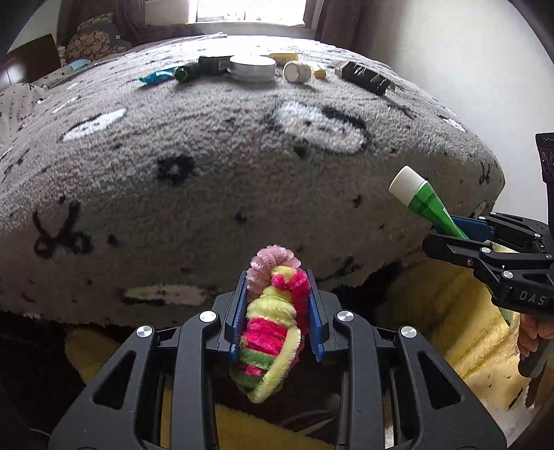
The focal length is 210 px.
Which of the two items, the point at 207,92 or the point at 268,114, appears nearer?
the point at 268,114

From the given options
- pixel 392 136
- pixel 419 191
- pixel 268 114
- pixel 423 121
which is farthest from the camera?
pixel 423 121

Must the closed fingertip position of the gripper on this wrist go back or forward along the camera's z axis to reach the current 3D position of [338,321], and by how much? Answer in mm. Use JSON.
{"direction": "back", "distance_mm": 56}

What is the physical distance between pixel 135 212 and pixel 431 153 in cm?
30.5

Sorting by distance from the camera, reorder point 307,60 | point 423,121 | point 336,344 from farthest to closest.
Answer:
point 307,60 → point 423,121 → point 336,344

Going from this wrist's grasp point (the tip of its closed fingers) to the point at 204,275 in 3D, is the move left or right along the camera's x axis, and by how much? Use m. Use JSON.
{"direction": "left", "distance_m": 0.062}

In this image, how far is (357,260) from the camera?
24.9 cm

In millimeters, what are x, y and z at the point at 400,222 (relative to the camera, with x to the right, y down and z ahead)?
(142, -1, 218)

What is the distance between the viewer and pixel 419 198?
4.97 inches

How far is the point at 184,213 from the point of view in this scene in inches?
5.42

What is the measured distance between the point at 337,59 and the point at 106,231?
73.7cm

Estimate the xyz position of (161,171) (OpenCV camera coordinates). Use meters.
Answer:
(-0.082, -0.036, 0.132)

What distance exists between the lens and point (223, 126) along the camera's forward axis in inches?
6.09

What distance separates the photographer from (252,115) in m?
0.165

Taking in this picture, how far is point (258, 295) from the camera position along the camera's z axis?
10.4 cm

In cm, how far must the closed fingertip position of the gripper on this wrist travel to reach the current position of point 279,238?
4.6

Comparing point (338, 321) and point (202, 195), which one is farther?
point (202, 195)

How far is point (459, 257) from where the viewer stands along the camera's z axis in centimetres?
9.9

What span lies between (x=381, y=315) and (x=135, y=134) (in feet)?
1.973

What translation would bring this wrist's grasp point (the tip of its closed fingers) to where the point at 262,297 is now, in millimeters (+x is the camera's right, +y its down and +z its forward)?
(-7, 1, -33)

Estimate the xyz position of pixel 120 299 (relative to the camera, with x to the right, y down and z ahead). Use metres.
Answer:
(-0.159, 0.077, 0.163)

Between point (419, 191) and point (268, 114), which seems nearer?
point (419, 191)

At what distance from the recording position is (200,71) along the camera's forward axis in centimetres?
23.4

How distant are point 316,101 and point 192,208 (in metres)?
0.170

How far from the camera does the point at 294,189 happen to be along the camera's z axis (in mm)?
157

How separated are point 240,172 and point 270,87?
15.2 cm
